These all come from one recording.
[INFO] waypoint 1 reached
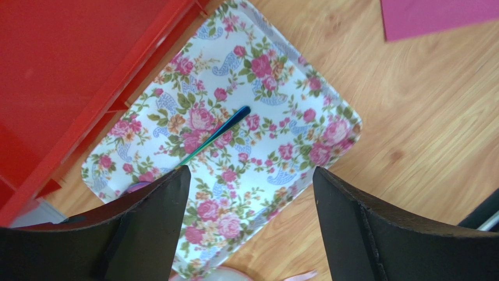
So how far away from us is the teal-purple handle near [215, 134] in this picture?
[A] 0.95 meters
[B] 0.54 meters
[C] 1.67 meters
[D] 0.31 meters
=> [D]
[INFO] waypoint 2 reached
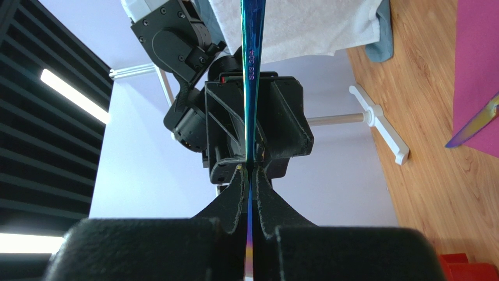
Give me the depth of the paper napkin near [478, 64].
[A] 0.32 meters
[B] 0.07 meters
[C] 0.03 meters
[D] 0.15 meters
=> [A]
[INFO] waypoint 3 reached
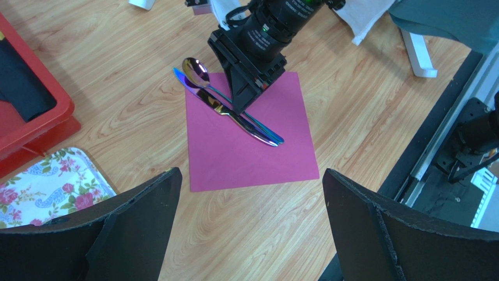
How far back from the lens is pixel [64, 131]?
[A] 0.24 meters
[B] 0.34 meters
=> [B]
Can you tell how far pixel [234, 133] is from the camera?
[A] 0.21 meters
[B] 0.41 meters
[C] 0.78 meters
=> [B]
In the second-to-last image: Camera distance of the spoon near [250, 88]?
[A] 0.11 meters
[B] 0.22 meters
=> [A]
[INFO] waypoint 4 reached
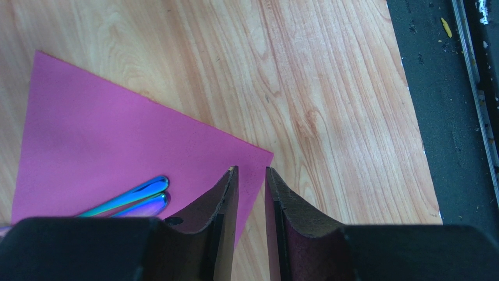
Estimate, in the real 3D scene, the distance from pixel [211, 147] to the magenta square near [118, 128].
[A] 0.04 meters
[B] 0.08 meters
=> [B]
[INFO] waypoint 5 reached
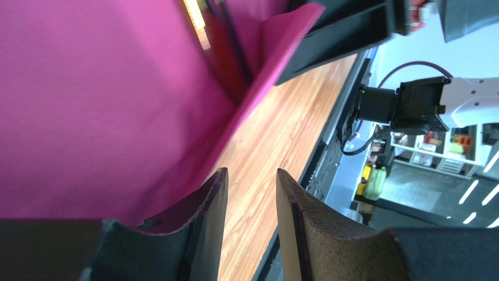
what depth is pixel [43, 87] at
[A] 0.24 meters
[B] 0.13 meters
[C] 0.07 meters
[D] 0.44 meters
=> [C]
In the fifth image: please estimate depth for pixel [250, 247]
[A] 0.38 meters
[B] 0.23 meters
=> [B]
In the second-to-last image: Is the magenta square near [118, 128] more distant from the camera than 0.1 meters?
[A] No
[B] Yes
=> [B]
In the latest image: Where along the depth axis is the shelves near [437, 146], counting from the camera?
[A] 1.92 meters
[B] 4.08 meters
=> [B]
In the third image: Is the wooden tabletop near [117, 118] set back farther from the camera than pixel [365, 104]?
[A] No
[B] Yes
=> [A]
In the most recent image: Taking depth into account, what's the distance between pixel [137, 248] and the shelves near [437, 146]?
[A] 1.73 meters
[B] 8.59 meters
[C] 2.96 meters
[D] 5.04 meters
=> [D]
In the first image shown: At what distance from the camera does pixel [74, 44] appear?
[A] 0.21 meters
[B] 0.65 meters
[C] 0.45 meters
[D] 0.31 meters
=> [D]
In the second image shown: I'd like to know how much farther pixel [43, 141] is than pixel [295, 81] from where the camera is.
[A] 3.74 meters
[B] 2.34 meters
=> [B]
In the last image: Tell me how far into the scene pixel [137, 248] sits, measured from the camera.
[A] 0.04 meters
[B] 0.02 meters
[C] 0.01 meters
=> [A]
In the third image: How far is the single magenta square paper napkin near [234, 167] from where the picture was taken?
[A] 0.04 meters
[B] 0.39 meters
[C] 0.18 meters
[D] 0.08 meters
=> [B]
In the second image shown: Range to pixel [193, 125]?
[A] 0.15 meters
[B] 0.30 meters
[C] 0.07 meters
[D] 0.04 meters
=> [B]
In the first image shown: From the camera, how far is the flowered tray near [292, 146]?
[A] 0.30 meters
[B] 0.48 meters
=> [A]
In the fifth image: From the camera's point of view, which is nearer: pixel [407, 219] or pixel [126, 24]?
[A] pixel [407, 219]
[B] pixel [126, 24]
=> [B]
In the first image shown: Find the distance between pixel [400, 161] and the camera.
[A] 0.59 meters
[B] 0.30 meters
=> [B]
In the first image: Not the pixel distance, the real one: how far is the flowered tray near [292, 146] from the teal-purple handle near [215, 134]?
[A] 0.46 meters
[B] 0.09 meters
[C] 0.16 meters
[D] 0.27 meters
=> [B]
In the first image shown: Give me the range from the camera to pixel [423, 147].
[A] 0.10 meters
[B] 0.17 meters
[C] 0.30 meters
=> [C]
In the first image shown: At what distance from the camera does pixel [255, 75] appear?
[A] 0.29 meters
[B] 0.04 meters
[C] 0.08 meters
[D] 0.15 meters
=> [A]
